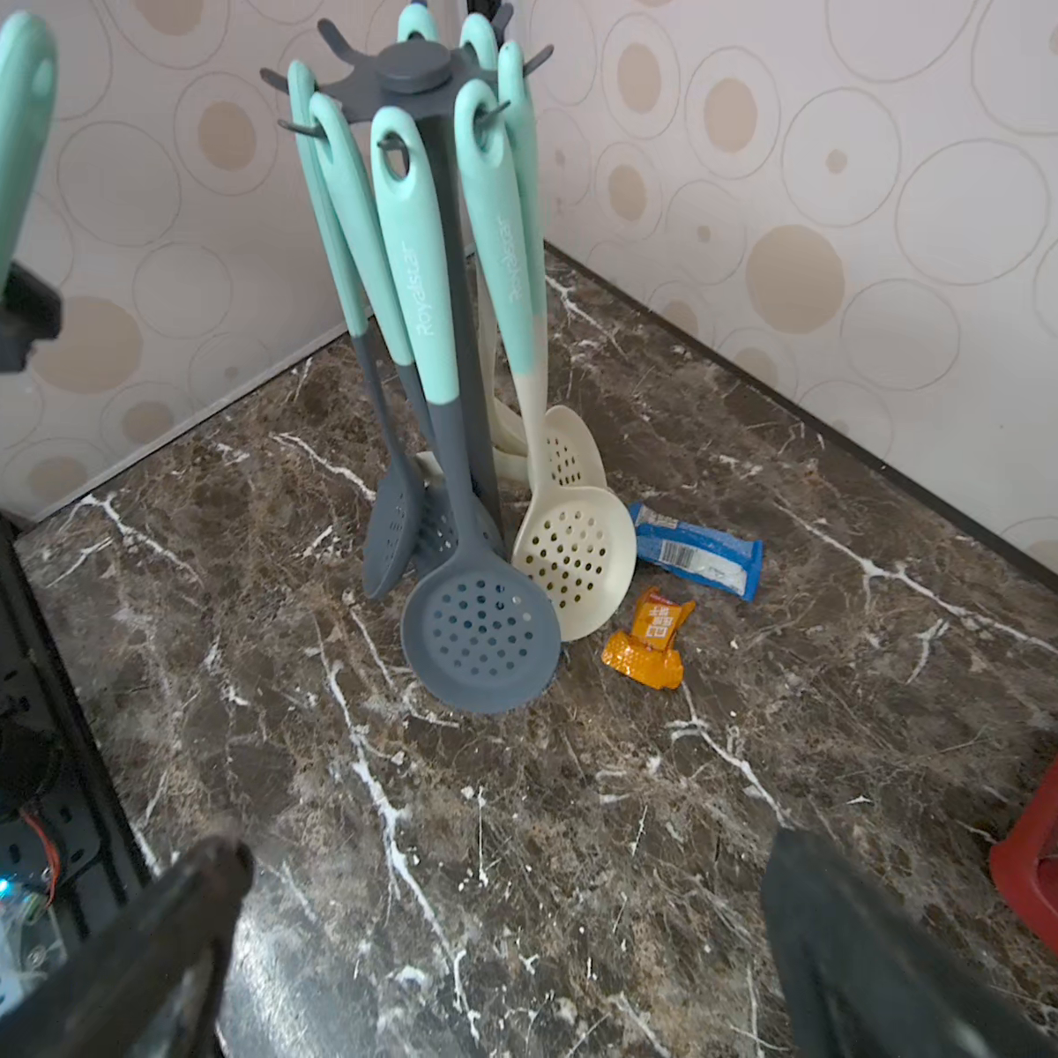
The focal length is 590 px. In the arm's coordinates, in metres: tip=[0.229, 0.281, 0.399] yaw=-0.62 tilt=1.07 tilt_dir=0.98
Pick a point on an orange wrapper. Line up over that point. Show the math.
Orange wrapper: at (651, 641)
Spot straight below the gripper: (539, 939)
Gap right in the image ≈ 0.099 m
Gap up in the image ≈ 0.197 m
Image right, in the arm's axes = (cos(yaw), sin(yaw)) = (cos(-0.62), sin(-0.62)) = (0.814, -0.581)
Image up, in the arm's axes = (-sin(yaw), cos(yaw)) = (0.581, 0.814)
Move = gap right * image right + gap up * image up = 0.099 * (0.814, -0.581) + 0.197 * (0.581, 0.814) = (0.195, 0.103) m
Target = tip + move = (0.229, 0.281) + (0.195, 0.103) = (0.424, 0.384) m
Length of the move = sqrt(0.195^2 + 0.103^2) = 0.221 m
Lined up before the move (within 0.02 m)? 0.221 >= 0.02, so no
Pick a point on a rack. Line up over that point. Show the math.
Rack: at (413, 70)
Spot straight below the gripper: (539, 939)
Gap right in the image ≈ -0.034 m
Gap up in the image ≈ 0.219 m
Image right, in the arm's axes = (cos(yaw), sin(yaw)) = (cos(-0.62), sin(-0.62)) = (0.814, -0.581)
Image up, in the arm's axes = (-sin(yaw), cos(yaw)) = (0.581, 0.814)
Move = gap right * image right + gap up * image up = -0.034 * (0.814, -0.581) + 0.219 * (0.581, 0.814) = (0.100, 0.198) m
Target = tip + move = (0.229, 0.281) + (0.100, 0.198) = (0.329, 0.479) m
Length of the move = sqrt(0.100^2 + 0.198^2) = 0.222 m
Lined up before the move (within 0.02 m)? 0.222 >= 0.02, so no
